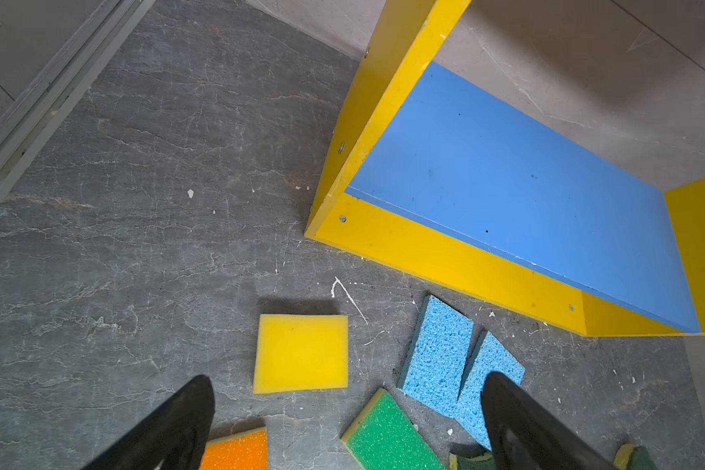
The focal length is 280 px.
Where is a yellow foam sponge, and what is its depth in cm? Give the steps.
Pixel: (304, 346)
Edge pixels: (256, 353), (347, 353)
Span in the image = 347 - 256 = 91 px
Actual span: about 9.7 cm
Distance = focal length * actual span / span in the image = 280 * 9.7 / 91 = 29.8 cm
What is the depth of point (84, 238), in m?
0.29
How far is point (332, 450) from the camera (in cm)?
30.2
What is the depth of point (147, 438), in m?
0.07
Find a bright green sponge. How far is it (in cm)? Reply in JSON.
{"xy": [397, 459], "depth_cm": 30.2}
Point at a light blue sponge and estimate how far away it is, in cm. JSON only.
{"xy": [430, 380], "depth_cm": 34.9}
